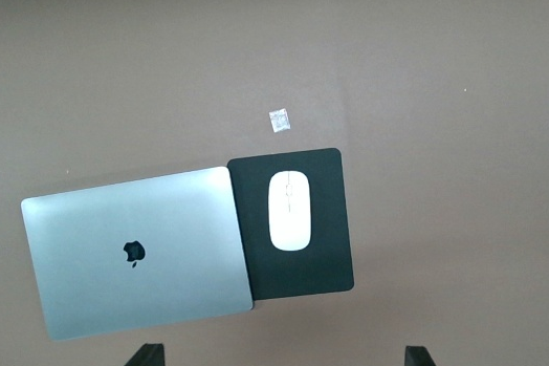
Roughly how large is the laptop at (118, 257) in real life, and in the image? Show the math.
Real span ≈ 30.2 cm
Endpoints: (35, 271), (240, 237)
Apparent span = √((240 − 35)² + (271 − 237)²) = 208 px
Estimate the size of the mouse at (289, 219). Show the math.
Real span ≈ 11.4 cm
Endpoints: (289, 171), (289, 251)
Apparent span = 251 − 171 = 80 px
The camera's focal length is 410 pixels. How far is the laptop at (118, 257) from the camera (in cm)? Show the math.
Depth = focal length × real span ÷ apparent span = 410 × 30.2 ÷ 208 = 59.5 cm
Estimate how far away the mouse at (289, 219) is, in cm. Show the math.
Depth = focal length × real span ÷ apparent span = 410 × 11.4 ÷ 80 = 58.4 cm
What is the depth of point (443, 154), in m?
0.58
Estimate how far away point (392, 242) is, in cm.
58.9
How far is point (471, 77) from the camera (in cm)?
56.9
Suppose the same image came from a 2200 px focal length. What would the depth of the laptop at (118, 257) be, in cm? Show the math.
Depth = focal length × real span ÷ apparent span = 2200 × 30.2 ÷ 208 = 319.4 cm
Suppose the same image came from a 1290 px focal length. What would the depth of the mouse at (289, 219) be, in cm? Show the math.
Depth = focal length × real span ÷ apparent span = 1290 × 11.4 ÷ 80 = 183.8 cm
